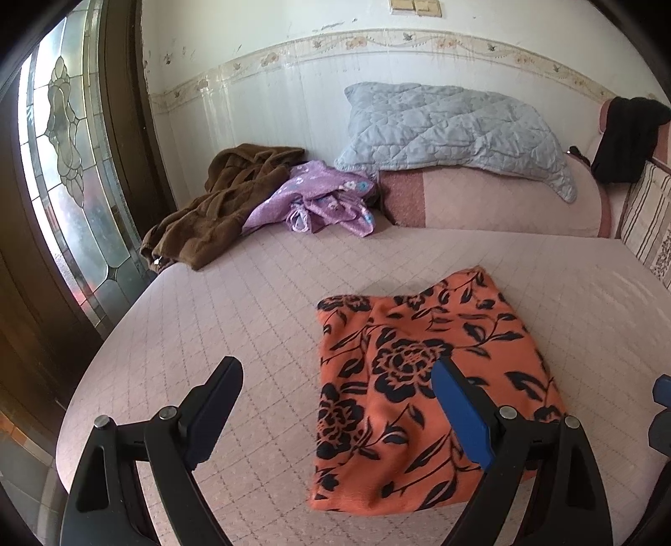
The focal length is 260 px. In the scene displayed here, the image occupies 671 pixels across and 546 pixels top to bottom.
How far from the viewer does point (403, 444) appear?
0.505 feet

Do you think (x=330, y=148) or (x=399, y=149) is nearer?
(x=399, y=149)

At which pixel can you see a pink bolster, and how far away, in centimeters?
(482, 206), 53.7 centimeters

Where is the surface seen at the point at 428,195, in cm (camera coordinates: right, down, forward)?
(22.3, -22.1, 55.7)

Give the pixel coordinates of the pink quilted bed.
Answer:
(252,294)

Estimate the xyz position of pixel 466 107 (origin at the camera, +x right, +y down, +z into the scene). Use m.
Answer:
(0.334, -0.458, 0.469)

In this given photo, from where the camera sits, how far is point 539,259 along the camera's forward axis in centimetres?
41.4

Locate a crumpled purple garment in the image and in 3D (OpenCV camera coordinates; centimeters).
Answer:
[319, 202], at (-3.2, -17.9, 51.5)

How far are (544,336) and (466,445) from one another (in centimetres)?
32.2

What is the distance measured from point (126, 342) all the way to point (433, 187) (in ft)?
2.39

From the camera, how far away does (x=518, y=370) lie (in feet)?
0.59

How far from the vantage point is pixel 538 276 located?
372 millimetres

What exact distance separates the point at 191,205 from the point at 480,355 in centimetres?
75.2

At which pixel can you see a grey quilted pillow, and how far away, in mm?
(453, 126), 436 mm

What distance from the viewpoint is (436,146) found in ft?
1.50

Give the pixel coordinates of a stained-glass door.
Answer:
(63,168)

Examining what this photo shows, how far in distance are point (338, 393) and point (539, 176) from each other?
2.206ft

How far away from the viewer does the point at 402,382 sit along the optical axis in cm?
19.2

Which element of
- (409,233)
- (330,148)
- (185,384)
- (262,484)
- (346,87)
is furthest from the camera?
(330,148)

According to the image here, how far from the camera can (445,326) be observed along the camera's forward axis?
25.0 cm

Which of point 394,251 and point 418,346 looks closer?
point 418,346

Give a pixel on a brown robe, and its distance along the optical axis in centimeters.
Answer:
(218, 202), 56.0 centimeters

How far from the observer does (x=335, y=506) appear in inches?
4.64
